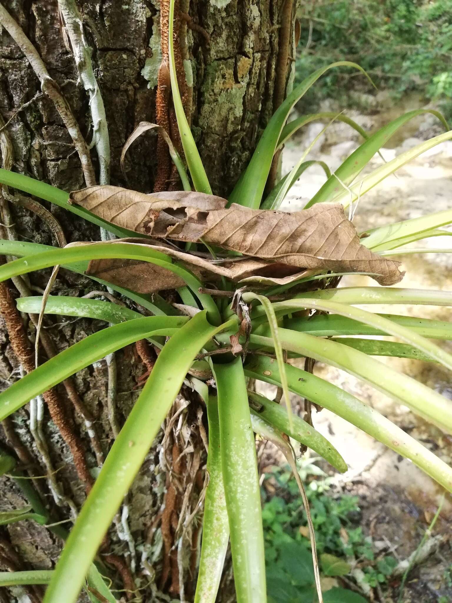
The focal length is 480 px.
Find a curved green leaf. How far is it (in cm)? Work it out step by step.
Location: (270, 143)
Opposite edges: (236, 202), (340, 61)
Size in the image = √((340 - 236)² + (202 - 61)²) = 175 px
Actual size ≈ 11.0 cm
Depth = focal length · actual size / size in the image = 480 · 11.0 / 175 = 30.2 cm
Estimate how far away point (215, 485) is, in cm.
23.7
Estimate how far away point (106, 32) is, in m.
0.25
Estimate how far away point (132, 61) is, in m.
0.26
